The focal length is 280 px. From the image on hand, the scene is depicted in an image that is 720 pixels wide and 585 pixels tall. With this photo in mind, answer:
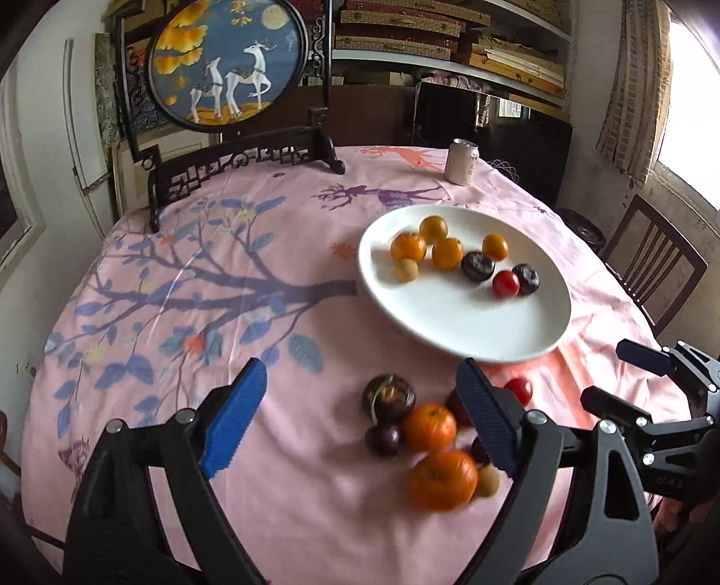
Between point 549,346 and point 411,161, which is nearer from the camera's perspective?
point 549,346

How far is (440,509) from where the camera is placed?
0.12 metres

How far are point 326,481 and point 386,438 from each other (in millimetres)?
55

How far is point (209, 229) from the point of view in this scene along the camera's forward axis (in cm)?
36.8

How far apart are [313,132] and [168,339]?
476mm

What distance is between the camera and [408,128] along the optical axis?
3.553 feet

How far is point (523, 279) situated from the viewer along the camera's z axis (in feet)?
0.92

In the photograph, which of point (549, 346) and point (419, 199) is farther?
point (419, 199)

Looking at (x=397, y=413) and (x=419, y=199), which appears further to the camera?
(x=419, y=199)

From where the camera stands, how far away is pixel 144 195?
451mm

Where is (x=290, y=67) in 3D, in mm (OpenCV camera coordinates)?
(-132, -412, 392)

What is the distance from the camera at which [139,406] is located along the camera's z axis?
17.1cm

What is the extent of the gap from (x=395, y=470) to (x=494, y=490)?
7.4 cm

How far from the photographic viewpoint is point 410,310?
0.866 feet

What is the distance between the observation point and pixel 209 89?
0.33 m

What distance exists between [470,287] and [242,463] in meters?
0.28

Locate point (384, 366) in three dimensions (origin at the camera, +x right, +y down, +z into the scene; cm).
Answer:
(2.1, 6.9, 22.8)
